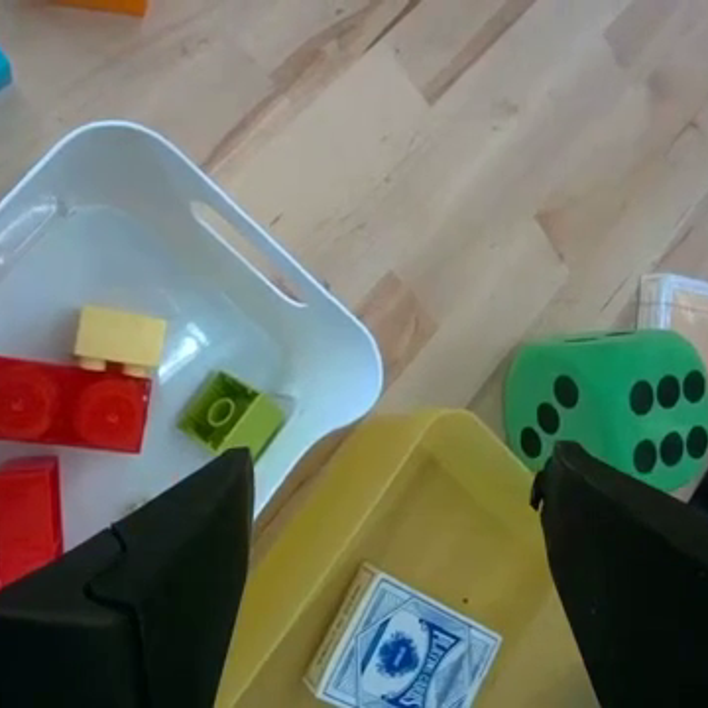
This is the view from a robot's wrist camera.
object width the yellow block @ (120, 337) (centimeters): 2.0
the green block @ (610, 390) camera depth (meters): 0.300
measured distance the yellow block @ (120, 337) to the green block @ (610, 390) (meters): 0.220
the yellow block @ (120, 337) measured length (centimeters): 3.1
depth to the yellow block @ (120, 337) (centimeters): 24.3
